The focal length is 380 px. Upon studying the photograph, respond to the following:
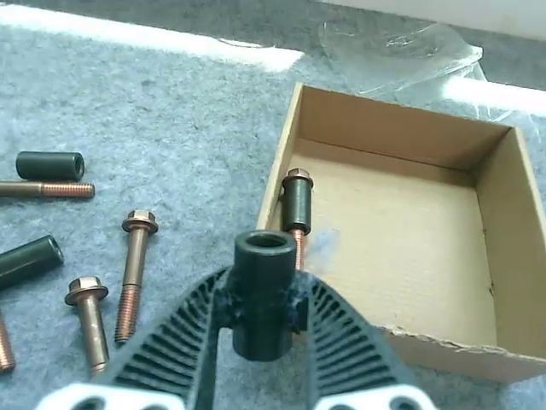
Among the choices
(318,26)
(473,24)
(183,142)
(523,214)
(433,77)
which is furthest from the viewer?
(473,24)

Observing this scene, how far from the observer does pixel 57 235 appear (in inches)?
9.00

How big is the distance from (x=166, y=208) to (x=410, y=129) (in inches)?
6.89

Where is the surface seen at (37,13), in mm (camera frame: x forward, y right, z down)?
(354, -227, -178)

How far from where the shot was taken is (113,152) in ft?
0.88

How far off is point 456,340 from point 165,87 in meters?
0.28

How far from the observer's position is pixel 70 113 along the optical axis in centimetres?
28.6

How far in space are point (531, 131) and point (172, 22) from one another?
341 millimetres

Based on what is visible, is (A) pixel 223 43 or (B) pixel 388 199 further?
(A) pixel 223 43

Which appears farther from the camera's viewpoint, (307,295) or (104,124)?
(104,124)

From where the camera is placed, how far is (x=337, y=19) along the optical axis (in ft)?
1.33

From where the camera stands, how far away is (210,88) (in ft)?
1.05

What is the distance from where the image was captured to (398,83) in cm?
34.5

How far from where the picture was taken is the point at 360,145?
11.41 inches

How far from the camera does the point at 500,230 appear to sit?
243mm

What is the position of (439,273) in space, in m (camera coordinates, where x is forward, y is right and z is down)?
(0.241, 0.098, 0.043)

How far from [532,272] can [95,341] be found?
0.748 feet

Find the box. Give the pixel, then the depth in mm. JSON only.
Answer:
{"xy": [401, 128], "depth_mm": 271}
